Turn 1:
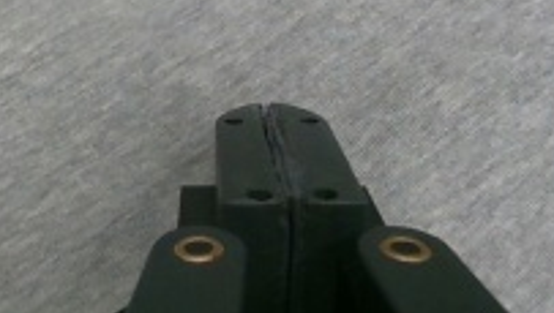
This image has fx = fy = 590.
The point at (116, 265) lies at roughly 5 inches from the camera.
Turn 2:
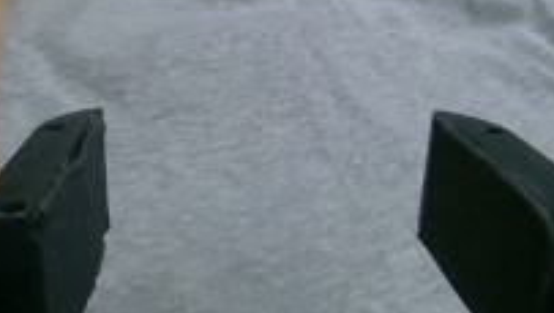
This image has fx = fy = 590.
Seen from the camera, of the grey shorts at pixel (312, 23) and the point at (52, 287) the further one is the grey shorts at pixel (312, 23).
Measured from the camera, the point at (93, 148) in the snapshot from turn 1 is 6 inches away.
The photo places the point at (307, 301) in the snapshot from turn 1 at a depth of 3 inches.
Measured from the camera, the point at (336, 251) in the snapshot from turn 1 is 3 inches away.
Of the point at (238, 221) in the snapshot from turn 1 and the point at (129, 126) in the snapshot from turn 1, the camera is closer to the point at (238, 221) in the snapshot from turn 1.
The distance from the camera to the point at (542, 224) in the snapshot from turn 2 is 3 inches.
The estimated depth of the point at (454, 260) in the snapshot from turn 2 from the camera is 4 inches.
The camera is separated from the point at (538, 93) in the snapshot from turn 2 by 12 inches.
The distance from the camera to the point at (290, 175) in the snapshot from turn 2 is 9 inches.
